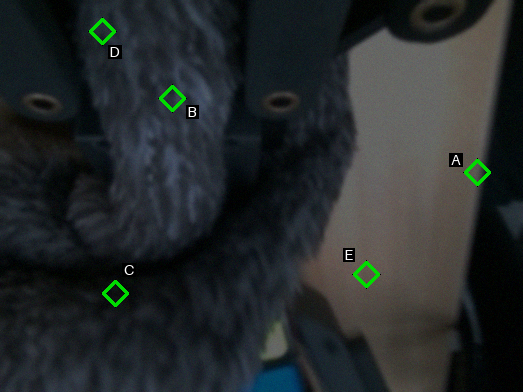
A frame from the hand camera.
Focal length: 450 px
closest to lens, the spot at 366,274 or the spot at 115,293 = spot at 115,293
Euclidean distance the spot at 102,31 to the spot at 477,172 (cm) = 20.4
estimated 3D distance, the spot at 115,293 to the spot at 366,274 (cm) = 20.4
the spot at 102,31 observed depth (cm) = 6.1
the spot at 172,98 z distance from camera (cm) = 6.6
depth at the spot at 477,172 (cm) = 22.2
